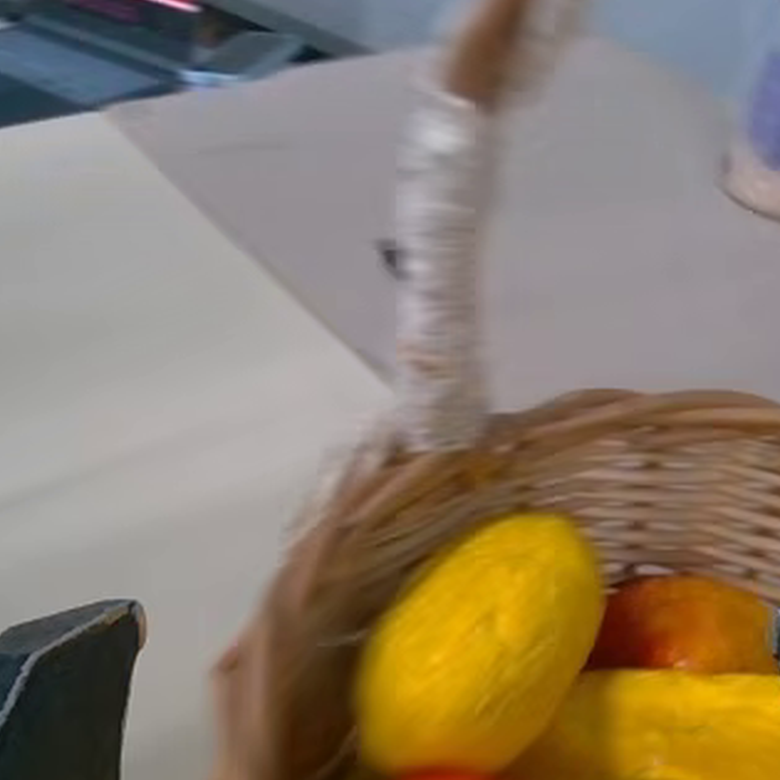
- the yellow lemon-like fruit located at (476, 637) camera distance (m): 0.21
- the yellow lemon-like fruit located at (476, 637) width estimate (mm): 44
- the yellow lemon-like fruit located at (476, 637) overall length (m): 0.07
